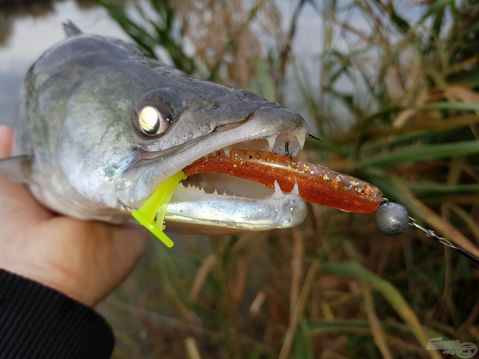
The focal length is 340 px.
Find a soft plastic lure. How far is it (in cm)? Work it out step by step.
Pixel: (292, 173)
Endpoints: (194, 162), (380, 199)
Apparent size = √((380 − 194)² + (199 − 162)²) = 190 px
Physical size ≈ 6.4 cm
Depth = focal length × physical size / apparent size = 340 × 6.4 / 190 = 11.5 cm
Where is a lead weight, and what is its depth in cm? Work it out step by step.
Pixel: (392, 218)
Endpoints: (378, 208), (405, 229)
Apparent size = √((405 − 378)² + (229 − 208)²) = 34 px
Physical size ≈ 1.2 cm
Depth = focal length × physical size / apparent size = 340 × 1.2 / 34 = 12.0 cm
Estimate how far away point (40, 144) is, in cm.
16.0
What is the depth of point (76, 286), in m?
0.172
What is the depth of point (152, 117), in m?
0.120
